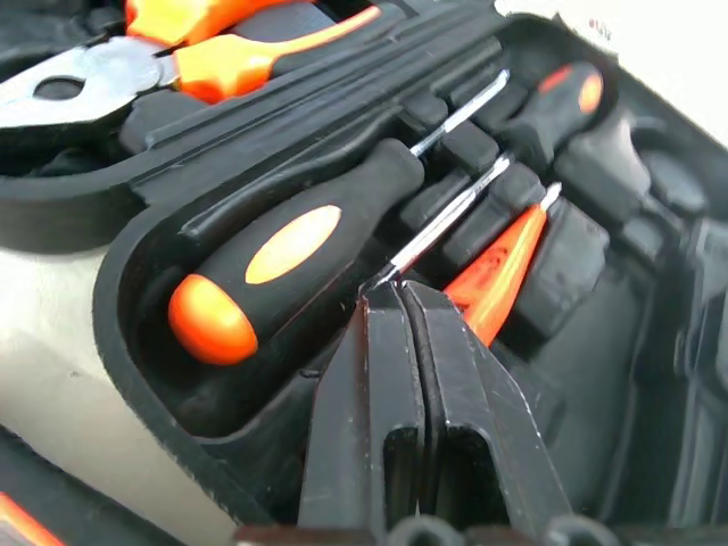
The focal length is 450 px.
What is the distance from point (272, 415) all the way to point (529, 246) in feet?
0.29

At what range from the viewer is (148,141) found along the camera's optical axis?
0.10m

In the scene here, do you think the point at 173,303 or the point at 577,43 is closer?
the point at 173,303

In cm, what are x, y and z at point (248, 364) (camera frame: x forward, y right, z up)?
(10.4, -2.7, -2.1)

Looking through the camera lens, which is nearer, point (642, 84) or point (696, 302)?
point (696, 302)

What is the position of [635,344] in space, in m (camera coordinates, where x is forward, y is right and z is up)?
(0.153, 0.093, -0.024)

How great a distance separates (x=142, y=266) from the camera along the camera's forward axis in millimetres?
93

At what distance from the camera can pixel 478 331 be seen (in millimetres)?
110

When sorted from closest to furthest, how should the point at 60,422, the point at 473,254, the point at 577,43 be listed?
the point at 60,422, the point at 473,254, the point at 577,43

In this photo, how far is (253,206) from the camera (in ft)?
0.37

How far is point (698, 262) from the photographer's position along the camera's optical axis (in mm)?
159

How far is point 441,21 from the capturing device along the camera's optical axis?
0.597 ft

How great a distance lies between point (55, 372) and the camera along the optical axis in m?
0.10

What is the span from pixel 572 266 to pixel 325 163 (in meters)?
0.08

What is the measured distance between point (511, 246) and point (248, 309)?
0.08 m

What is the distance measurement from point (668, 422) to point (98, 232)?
15.6 cm

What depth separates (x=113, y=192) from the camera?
0.312 ft
